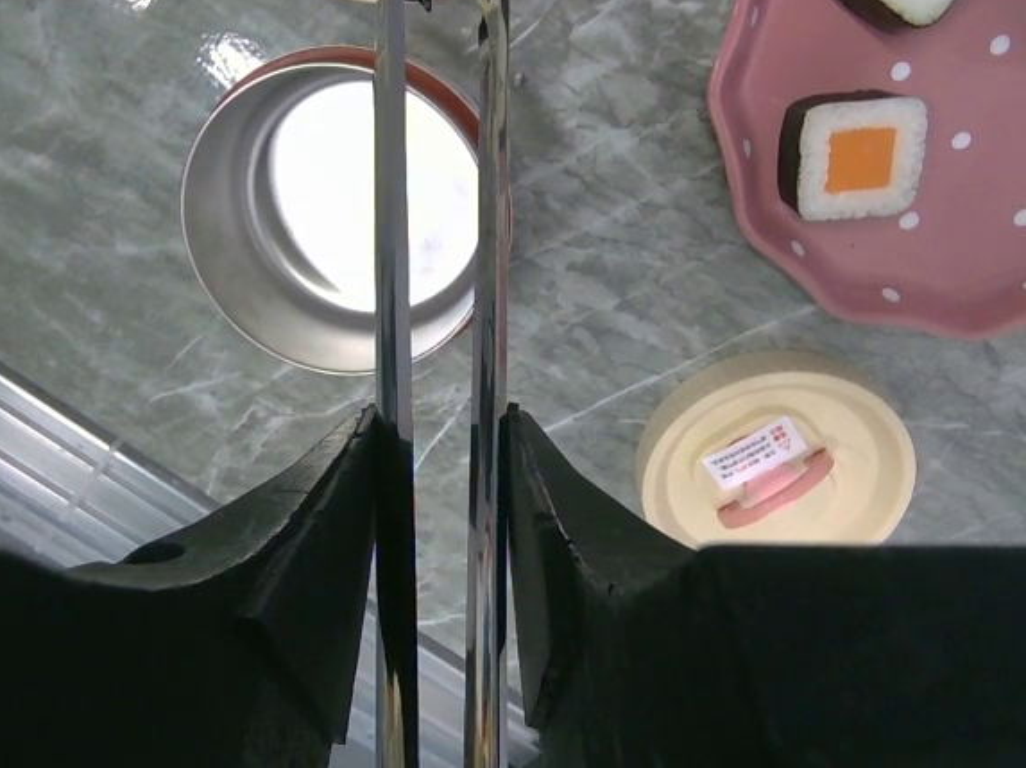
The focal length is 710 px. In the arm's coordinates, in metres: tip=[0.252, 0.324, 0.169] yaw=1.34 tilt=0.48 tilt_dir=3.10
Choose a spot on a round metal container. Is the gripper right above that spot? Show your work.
Round metal container: pixel (328, 213)
Where the gripper would land: (441, 421)
Error right in the picture ≈ -0.069 m
Error up in the picture ≈ 0.008 m
Picture right, in the arm's axes = (cos(yaw), sin(yaw)) = (cos(1.34), sin(1.34)) = (0.229, 0.973)
Picture up, in the arm's axes = (-sin(yaw), cos(yaw)) = (-0.973, 0.229)
Move = error right × picture right + error up × picture up = -0.069 × (0.229, 0.973) + 0.008 × (-0.973, 0.229) = (-0.024, -0.065) m
New position = tip + move = (0.252, 0.324) + (-0.024, -0.065) = (0.228, 0.259) m
Length of the move = √((-0.024)² + (-0.065)²) = 0.069 m
Lined up (within 0.02 m)? 0.069 ≥ 0.02, so no
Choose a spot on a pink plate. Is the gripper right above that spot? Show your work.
Pink plate: pixel (955, 178)
Where the gripper would land: (441, 421)
Error right in the picture ≈ 0.171 m
Error up in the picture ≈ 0.028 m
Picture right, in the arm's axes = (cos(yaw), sin(yaw)) = (cos(1.34), sin(1.34)) = (0.229, 0.973)
Picture up, in the arm's axes = (-sin(yaw), cos(yaw)) = (-0.973, 0.229)
Move = error right × picture right + error up × picture up = 0.171 × (0.229, 0.973) + 0.028 × (-0.973, 0.229) = (0.012, 0.173) m
New position = tip + move = (0.252, 0.324) + (0.012, 0.173) = (0.264, 0.497) m
Length of the move = √(0.012² + 0.173²) = 0.173 m
Lined up (within 0.02 m)? 0.173 ≥ 0.02, so no
